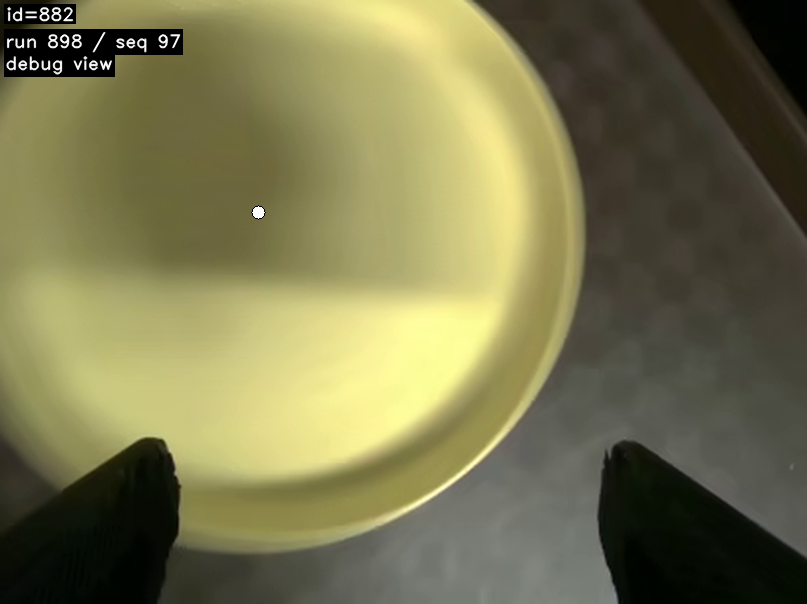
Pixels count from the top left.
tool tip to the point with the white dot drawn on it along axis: 125 mm
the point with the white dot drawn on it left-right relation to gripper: Left
